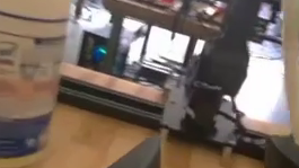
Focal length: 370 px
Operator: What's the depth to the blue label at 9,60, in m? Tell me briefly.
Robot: It's 0.379 m away.
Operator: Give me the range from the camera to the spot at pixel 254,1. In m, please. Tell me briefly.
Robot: Depth: 0.511 m.
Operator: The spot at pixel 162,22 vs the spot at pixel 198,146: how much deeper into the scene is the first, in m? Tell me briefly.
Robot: Just about 1.252 m.
